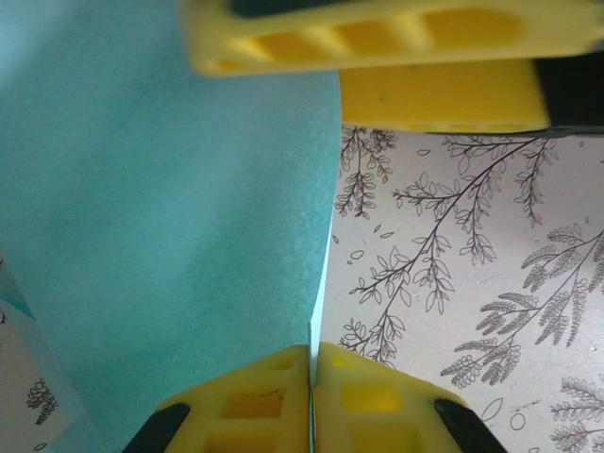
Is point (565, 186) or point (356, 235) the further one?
point (565, 186)

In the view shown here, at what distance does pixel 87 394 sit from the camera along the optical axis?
0.112m

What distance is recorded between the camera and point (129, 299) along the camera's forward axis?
0.118m

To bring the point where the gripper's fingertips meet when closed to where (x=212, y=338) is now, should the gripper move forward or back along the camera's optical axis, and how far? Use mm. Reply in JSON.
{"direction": "forward", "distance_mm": 27}

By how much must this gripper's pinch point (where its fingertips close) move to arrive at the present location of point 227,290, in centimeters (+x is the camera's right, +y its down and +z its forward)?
(-2.8, -1.3, 3.2)

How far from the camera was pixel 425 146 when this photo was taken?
0.149 metres

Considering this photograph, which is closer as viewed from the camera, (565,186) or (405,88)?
(405,88)

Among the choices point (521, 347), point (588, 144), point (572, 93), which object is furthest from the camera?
point (588, 144)

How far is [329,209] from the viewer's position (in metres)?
0.135

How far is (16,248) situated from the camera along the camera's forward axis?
0.368 ft

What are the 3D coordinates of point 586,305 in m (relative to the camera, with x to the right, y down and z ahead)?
(0.115, 0.032, 0.149)

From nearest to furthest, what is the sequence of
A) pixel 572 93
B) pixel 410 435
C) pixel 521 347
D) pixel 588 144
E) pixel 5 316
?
pixel 410 435 → pixel 572 93 → pixel 5 316 → pixel 521 347 → pixel 588 144

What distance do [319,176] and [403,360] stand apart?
0.072 m

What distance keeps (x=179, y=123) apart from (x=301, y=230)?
0.188 ft

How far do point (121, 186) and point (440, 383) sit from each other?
0.132 meters

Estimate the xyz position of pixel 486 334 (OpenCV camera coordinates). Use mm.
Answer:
(69, 41, 139)

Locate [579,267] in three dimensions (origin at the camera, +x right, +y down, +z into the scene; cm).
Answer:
(11.5, 1.7, 15.2)

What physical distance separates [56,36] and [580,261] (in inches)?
8.59

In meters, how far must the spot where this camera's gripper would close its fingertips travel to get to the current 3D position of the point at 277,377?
0.023

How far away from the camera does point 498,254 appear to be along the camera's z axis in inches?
5.79

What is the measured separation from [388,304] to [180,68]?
4.49 inches

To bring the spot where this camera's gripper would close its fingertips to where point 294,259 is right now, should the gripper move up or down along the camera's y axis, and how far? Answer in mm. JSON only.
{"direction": "up", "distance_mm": 23}

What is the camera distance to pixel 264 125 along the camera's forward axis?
128 millimetres

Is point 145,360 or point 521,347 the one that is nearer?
point 145,360

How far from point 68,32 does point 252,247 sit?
3.87 inches

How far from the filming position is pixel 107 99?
5.00 inches

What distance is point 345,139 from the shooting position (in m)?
0.142
